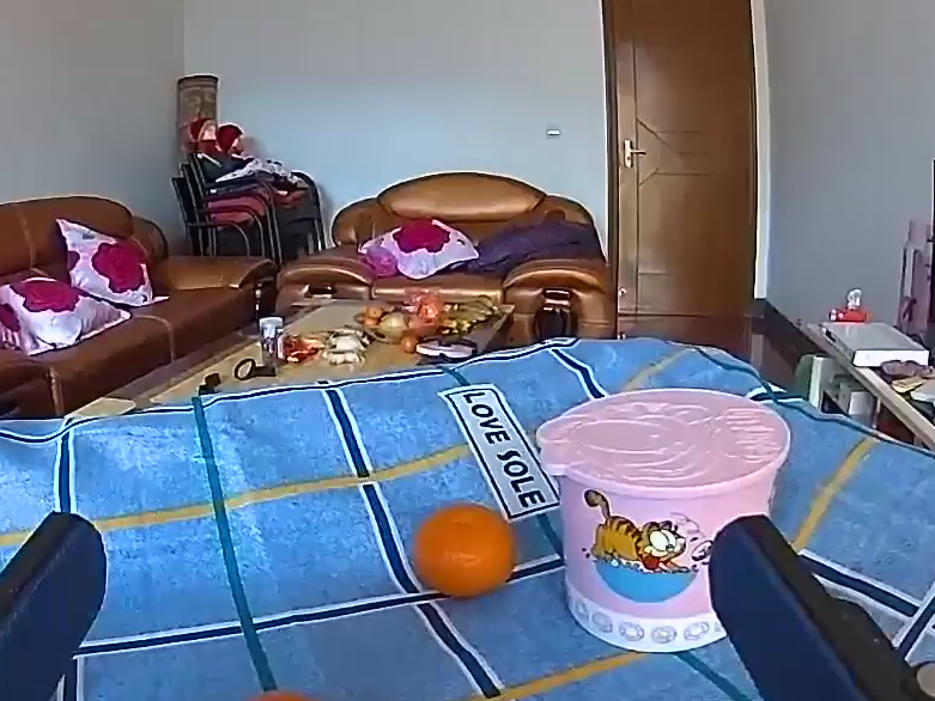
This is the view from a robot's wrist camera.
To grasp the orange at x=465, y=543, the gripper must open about 0.045 m.
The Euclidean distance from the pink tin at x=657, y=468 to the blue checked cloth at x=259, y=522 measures 0.195 m.
